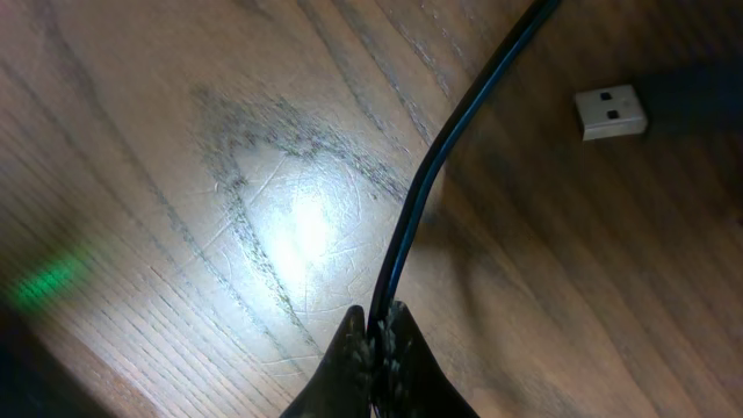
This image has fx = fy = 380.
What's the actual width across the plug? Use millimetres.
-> 14 millimeters
